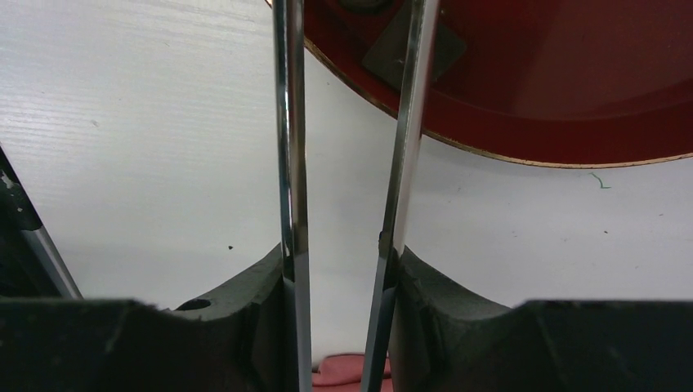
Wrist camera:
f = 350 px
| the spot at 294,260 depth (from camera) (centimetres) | 10 |
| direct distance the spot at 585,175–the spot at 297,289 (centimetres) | 16 |
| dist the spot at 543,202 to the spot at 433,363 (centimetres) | 16 |
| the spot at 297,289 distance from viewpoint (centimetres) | 10 |
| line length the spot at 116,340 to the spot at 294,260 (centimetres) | 7 |
